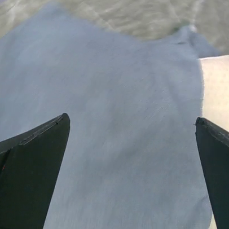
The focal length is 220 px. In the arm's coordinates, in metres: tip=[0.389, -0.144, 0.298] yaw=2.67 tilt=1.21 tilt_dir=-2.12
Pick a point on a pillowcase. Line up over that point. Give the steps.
Pillowcase: pixel (102, 127)
Going straight down, the gripper lands at: (112, 146)
Offset right in the picture ≈ -0.015 m
Offset up in the picture ≈ 0.026 m
Picture right, in the arm's axes = (cos(yaw), sin(yaw)) = (cos(2.67), sin(2.67)) = (-0.891, 0.454)
Picture up, in the arm's axes = (-sin(yaw), cos(yaw)) = (-0.454, -0.891)
Move = offset right × picture right + offset up × picture up = -0.015 × (-0.891, 0.454) + 0.026 × (-0.454, -0.891) = (0.002, -0.030) m
Target = tip + move = (0.389, -0.144) + (0.002, -0.030) = (0.391, -0.174) m
Distance to move = √(0.002² + (-0.030)²) = 0.030 m
Lined up before moving (within 0.02 m)? 0.030 ≥ 0.02, so no
